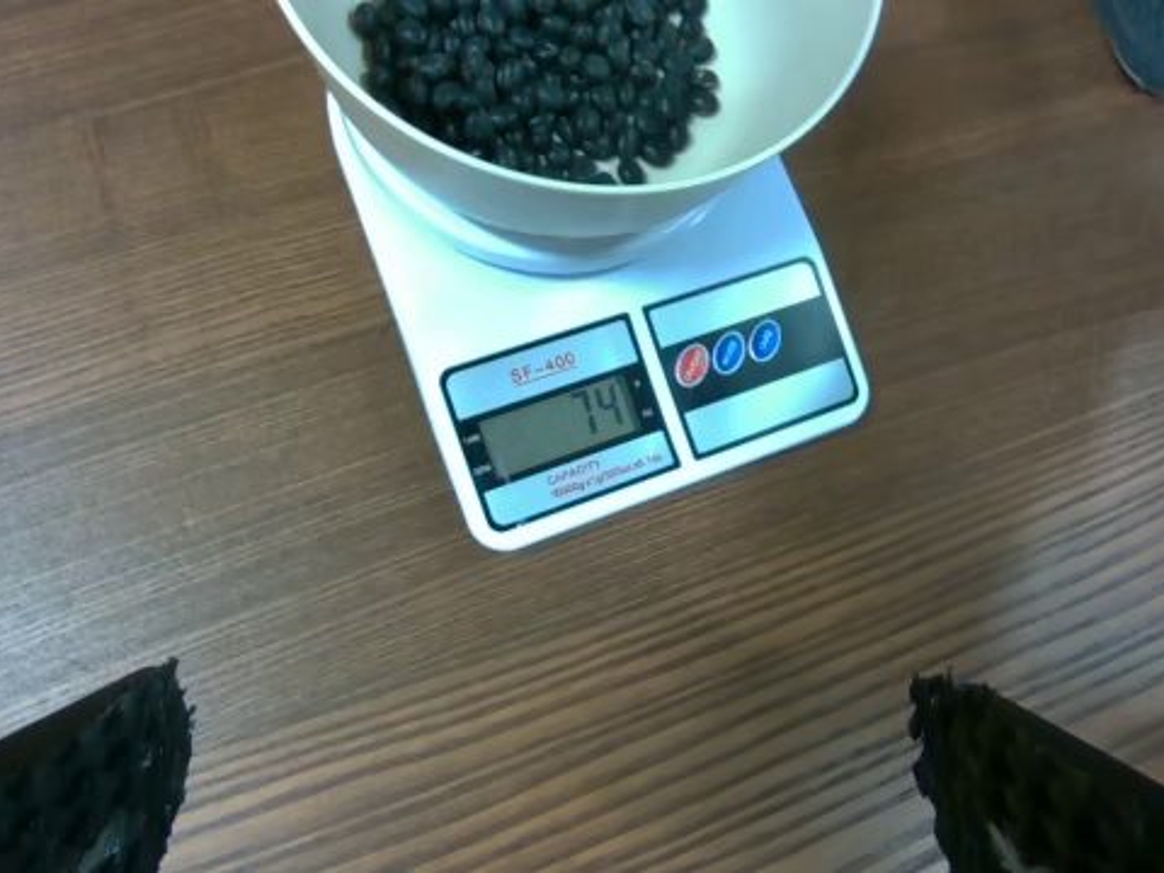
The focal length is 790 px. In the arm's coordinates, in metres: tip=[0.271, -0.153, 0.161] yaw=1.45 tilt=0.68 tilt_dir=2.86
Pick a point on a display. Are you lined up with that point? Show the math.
Display: pixel (566, 430)
Spot straight below the gripper: (498, 650)
Offset right in the picture ~ 0.019 m
Offset up in the picture ~ 0.072 m
Picture right, in the arm's axes = (cos(yaw), sin(yaw)) = (cos(1.45), sin(1.45)) = (0.121, 0.993)
Picture up, in the arm's axes = (-sin(yaw), cos(yaw)) = (-0.993, 0.121)
Move = offset right * picture right + offset up * picture up = 0.019 * (0.121, 0.993) + 0.072 * (-0.993, 0.121) = (-0.069, 0.028) m
New position = tip + move = (0.271, -0.153) + (-0.069, 0.028) = (0.202, -0.125) m
Distance to move = sqrt((-0.069)**2 + 0.028**2) = 0.074 m
Lined up (within 0.02 m)? 0.074 >= 0.02, so no
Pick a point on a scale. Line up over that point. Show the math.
Scale: pixel (525, 520)
Spot straight below the gripper: (498, 650)
Offset right in the picture ~ 0.007 m
Offset up in the picture ~ 0.042 m
Picture right, in the arm's axes = (cos(yaw), sin(yaw)) = (cos(1.45), sin(1.45)) = (0.121, 0.993)
Picture up, in the arm's axes = (-sin(yaw), cos(yaw)) = (-0.993, 0.121)
Move = offset right * picture right + offset up * picture up = 0.007 * (0.121, 0.993) + 0.042 * (-0.993, 0.121) = (-0.041, 0.012) m
New position = tip + move = (0.271, -0.153) + (-0.041, 0.012) = (0.230, -0.141) m
Distance to move = sqrt((-0.041)**2 + 0.012**2) = 0.043 m
Already lined up (within 0.02 m)? 0.043 >= 0.02, so no
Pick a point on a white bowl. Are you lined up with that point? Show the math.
White bowl: pixel (571, 204)
Spot straight below the gripper: (498, 650)
Offset right in the picture ~ 0.010 m
Offset up in the picture ~ 0.110 m
Picture right, in the arm's axes = (cos(yaw), sin(yaw)) = (cos(1.45), sin(1.45)) = (0.121, 0.993)
Picture up, in the arm's axes = (-sin(yaw), cos(yaw)) = (-0.993, 0.121)
Move = offset right * picture right + offset up * picture up = 0.010 * (0.121, 0.993) + 0.110 * (-0.993, 0.121) = (-0.108, 0.023) m
New position = tip + move = (0.271, -0.153) + (-0.108, 0.023) = (0.163, -0.130) m
Distance to move = sqrt((-0.108)**2 + 0.023**2) = 0.110 m
Lined up (within 0.02 m)? 0.110 >= 0.02, so no
